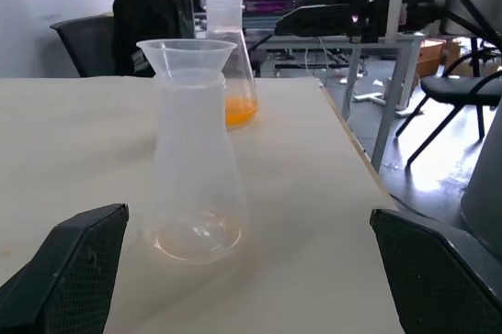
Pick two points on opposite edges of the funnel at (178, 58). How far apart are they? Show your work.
True size ≈ 4.5 cm
Endpoints: (147, 58), (227, 58)
Apparent size = 227 − 147 = 80 px
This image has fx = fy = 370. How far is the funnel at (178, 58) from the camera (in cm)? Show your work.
Depth = focal length × true size / apparent size = 370 × 4.5 / 80 = 20.8 cm
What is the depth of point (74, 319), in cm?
6.6
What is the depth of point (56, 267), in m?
0.064
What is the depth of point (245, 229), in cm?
27.6
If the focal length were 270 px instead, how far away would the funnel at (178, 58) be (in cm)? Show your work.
Depth = focal length × true size / apparent size = 270 × 4.5 / 80 = 15.2 cm
